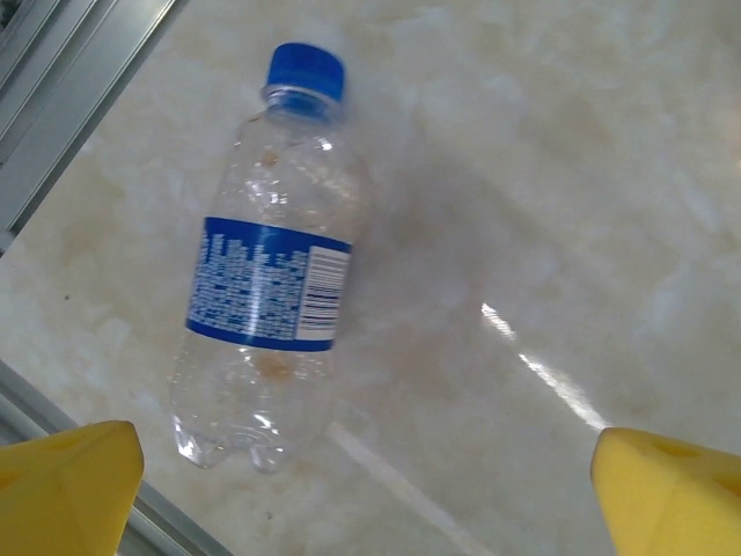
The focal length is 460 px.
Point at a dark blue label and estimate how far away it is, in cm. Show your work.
Position in the image: (269, 283)
Opposite edges: (196, 274), (339, 300)
Span in pixels = √((339 − 196)² + (300 − 274)²) = 145 px
Physical span ≈ 5.2 cm
Depth = focal length × physical span / span in pixels = 460 × 5.2 / 145 = 16.5 cm
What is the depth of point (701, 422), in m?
0.207
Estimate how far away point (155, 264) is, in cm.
21.4
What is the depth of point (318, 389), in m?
0.191
